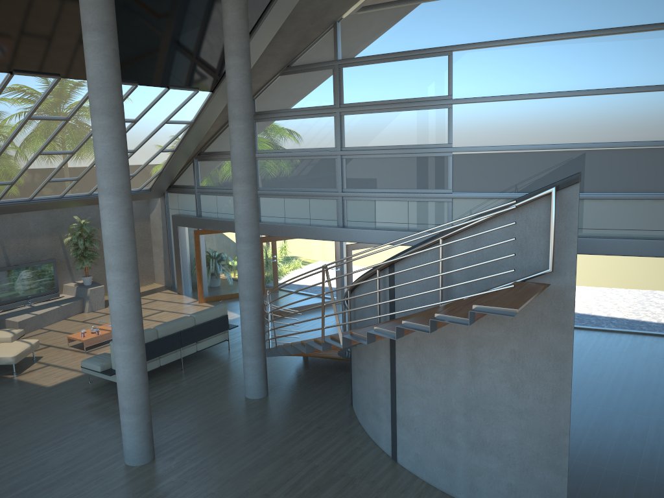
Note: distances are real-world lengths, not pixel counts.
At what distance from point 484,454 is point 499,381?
87 cm

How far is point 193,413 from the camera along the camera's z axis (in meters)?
8.82

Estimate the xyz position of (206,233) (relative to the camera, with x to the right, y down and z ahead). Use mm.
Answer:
(-3315, -403, 15192)

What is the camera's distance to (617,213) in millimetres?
9990

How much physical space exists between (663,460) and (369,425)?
12.1ft

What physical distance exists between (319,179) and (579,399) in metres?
6.84

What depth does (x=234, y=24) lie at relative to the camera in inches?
327

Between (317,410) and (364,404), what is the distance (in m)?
1.05

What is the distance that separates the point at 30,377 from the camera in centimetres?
1048

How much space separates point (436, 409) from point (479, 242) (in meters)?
2.04

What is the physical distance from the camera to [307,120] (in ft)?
41.6

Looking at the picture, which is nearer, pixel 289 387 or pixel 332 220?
pixel 289 387

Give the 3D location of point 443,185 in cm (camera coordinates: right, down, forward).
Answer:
(218, -124, 1125)

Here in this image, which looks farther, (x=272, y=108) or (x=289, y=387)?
(x=272, y=108)

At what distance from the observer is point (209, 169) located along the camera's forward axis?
49.4 ft

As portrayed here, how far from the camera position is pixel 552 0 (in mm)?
9888

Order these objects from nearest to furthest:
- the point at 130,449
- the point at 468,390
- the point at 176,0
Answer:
the point at 468,390 → the point at 130,449 → the point at 176,0

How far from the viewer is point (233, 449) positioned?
7713 mm

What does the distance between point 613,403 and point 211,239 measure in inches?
405

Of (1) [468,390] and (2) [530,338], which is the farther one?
(1) [468,390]

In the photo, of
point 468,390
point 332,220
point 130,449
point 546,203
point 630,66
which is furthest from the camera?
point 332,220

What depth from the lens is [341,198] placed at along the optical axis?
40.8 ft

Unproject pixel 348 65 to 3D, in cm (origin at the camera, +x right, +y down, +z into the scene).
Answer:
(34, -378, 1186)
